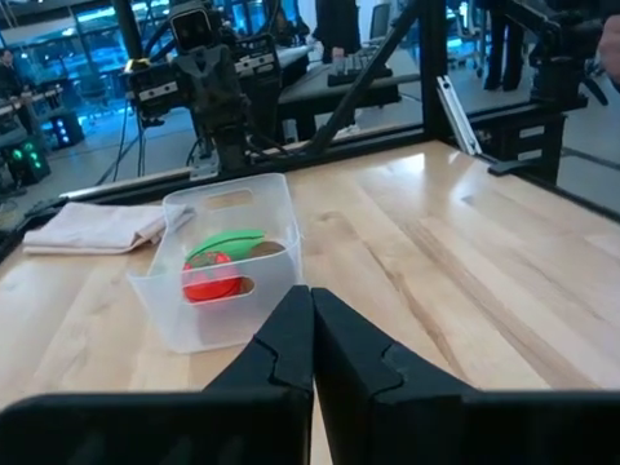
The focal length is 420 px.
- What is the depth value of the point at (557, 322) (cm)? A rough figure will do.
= 32
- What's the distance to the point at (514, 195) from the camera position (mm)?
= 520
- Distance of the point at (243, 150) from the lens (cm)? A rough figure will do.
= 72
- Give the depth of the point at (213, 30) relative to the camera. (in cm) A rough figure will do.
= 51
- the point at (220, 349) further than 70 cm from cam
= no
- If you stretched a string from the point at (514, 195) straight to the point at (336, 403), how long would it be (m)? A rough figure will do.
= 0.51
